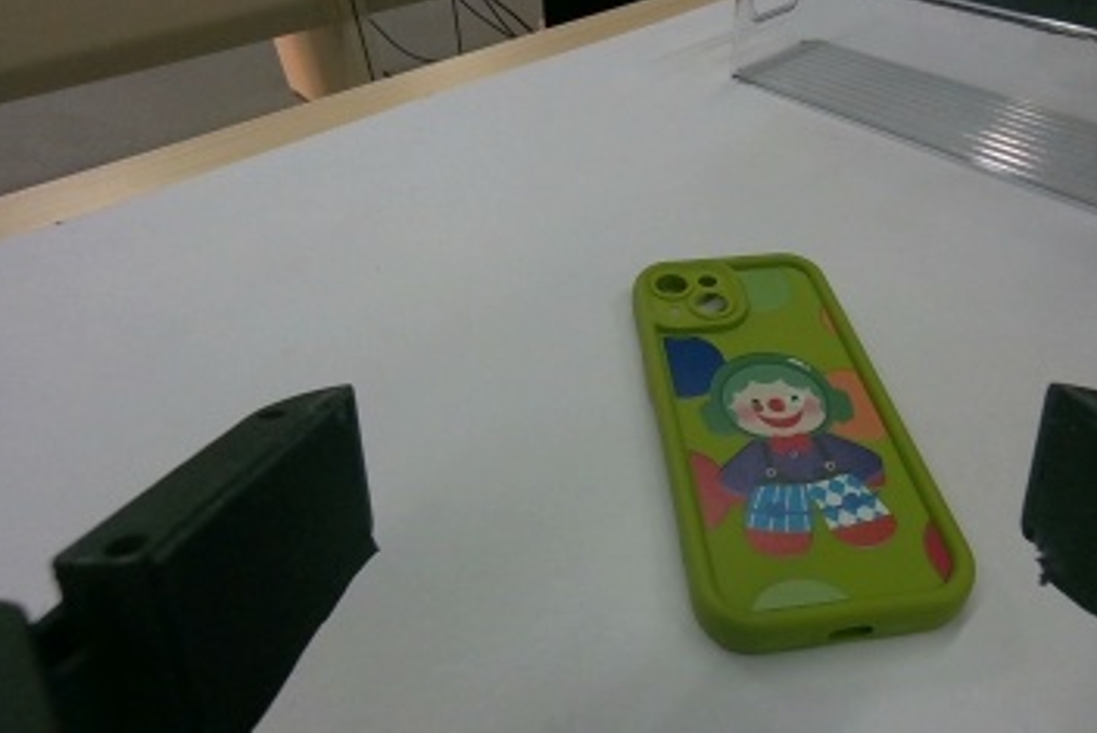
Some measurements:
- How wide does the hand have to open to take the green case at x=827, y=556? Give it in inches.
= 3
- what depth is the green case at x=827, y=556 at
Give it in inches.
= 7
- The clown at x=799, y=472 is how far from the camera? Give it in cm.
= 20
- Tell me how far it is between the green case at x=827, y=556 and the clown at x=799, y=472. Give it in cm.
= 3
